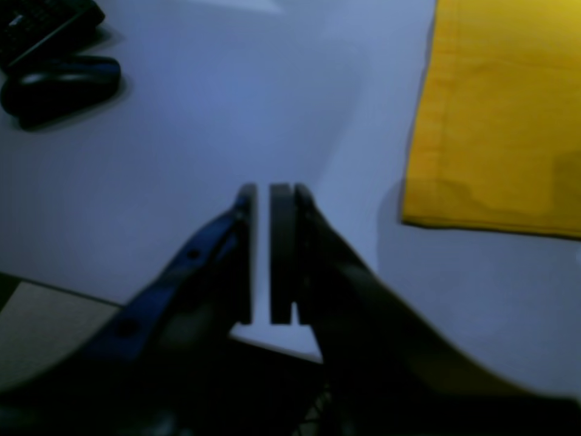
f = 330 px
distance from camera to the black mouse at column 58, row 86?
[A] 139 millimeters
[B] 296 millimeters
B
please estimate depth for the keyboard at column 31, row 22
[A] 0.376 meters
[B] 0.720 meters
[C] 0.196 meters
A
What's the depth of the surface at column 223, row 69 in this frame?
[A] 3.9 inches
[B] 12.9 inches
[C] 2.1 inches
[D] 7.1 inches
B
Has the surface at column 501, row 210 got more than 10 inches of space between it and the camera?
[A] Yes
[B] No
B
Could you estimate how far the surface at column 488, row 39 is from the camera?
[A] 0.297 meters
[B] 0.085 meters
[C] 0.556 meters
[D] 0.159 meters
A
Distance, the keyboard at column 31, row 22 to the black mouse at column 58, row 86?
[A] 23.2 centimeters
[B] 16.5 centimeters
B
